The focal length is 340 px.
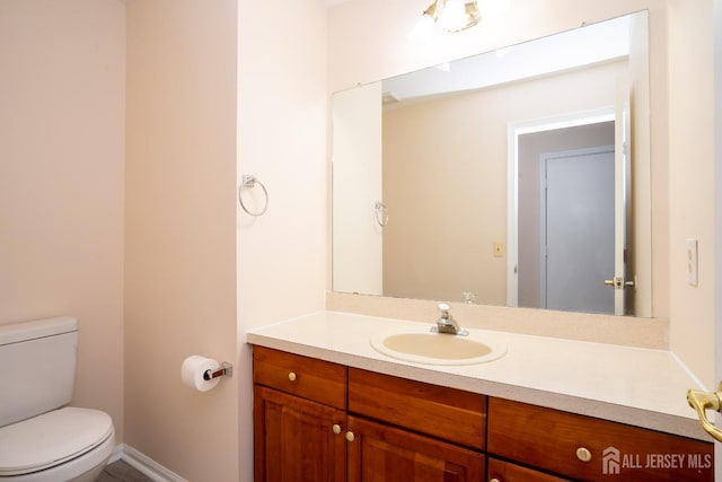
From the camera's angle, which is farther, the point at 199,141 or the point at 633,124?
the point at 199,141

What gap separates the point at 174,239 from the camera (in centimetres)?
163

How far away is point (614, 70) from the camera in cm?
124

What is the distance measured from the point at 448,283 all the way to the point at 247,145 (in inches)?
41.7

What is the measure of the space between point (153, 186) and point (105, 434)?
1.11 metres

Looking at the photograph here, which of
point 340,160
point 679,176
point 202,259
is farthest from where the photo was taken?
point 340,160

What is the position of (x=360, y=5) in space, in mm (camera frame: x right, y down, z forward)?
(-3, -1191, 1736)

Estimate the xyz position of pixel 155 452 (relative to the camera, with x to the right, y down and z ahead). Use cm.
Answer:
(-105, 108, 176)

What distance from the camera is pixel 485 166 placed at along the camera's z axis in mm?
1523

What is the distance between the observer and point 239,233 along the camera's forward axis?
1392mm

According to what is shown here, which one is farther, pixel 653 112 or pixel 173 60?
pixel 173 60

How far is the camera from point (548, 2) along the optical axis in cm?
133

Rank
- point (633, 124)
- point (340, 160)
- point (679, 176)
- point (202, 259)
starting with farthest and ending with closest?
point (340, 160) > point (202, 259) > point (633, 124) > point (679, 176)

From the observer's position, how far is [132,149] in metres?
1.89

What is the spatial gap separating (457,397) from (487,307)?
0.57m

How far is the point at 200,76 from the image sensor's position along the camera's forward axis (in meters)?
1.51

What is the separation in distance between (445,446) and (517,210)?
956 mm

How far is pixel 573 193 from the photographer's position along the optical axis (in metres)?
1.32

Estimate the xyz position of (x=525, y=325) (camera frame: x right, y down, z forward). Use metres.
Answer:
(0.65, 0.34, 1.36)

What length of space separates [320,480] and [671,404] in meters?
1.07

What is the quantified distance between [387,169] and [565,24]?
0.91 m

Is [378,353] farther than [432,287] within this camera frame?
No

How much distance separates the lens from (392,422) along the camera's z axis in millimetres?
1074
